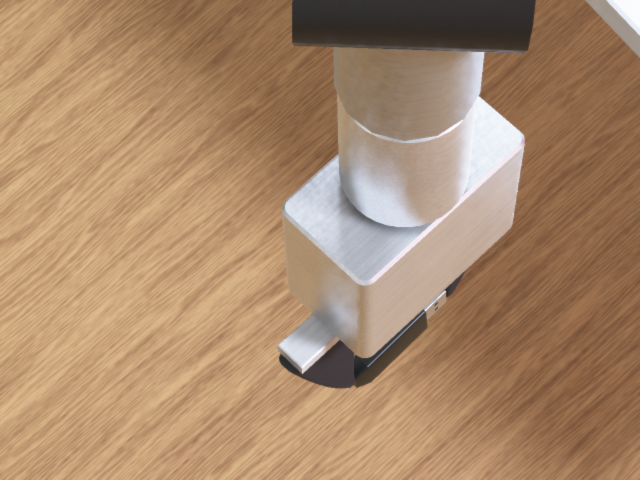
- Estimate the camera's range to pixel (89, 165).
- I'd estimate 1.71 meters.
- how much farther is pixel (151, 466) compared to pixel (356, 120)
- Approximately 1.07 meters.
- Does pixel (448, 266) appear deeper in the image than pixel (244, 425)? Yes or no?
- No.
